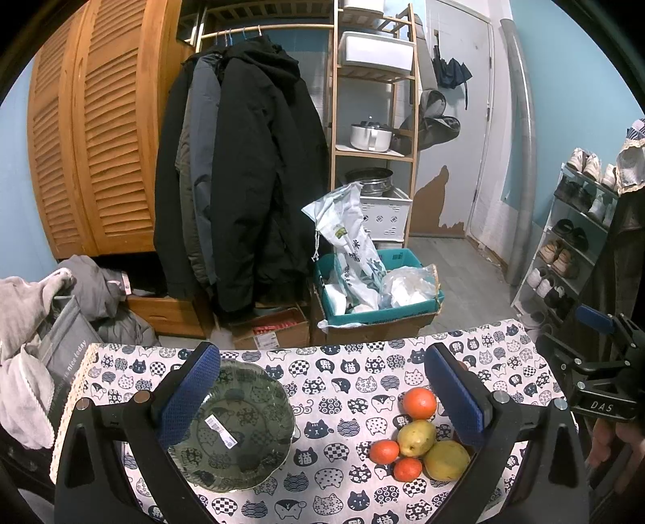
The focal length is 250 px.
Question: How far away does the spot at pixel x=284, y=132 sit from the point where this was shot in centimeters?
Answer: 55.8

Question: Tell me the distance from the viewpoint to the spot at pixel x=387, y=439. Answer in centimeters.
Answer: 32.1

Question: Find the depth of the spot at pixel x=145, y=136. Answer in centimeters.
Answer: 47.7

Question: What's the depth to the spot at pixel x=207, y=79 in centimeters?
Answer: 43.9

